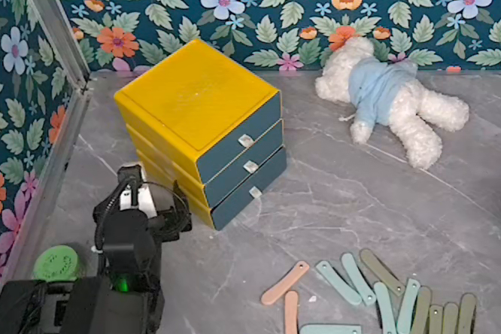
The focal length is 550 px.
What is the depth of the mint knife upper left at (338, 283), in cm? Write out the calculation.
Real size ≈ 9.5 cm
Edges: (318, 261), (357, 305)
Apparent size = √((357 - 318)² + (305 - 261)²) = 59 px
Depth = focal length · real size / apparent size = 550 · 9.5 / 59 = 88.6 cm
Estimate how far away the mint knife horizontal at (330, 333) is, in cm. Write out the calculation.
Real size ≈ 9.8 cm
Edges: (299, 333), (362, 333)
Apparent size = 362 - 299 = 63 px
Depth = focal length · real size / apparent size = 550 · 9.8 / 63 = 85.6 cm
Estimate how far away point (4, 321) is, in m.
0.483
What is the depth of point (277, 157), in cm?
100.2
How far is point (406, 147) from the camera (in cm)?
106.1
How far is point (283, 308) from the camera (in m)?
0.892
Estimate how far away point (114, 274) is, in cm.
71.9
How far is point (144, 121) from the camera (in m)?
0.863
